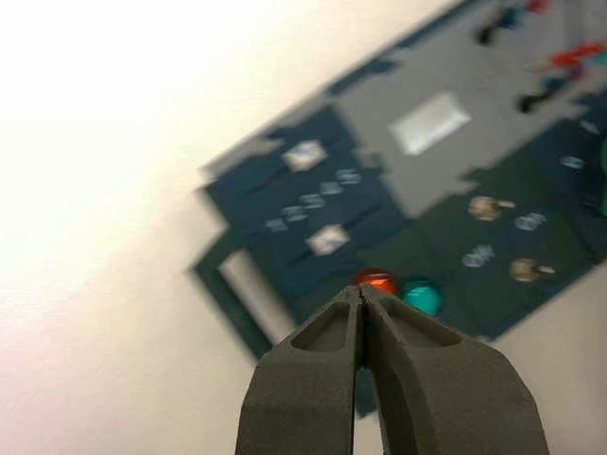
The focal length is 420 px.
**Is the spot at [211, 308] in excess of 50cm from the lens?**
No.

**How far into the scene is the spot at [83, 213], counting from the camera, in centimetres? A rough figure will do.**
36

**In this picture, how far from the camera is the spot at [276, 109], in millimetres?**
362

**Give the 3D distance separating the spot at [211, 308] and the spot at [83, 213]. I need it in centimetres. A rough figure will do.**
13

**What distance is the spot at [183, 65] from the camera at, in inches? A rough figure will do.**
14

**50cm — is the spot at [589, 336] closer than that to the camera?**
Yes.

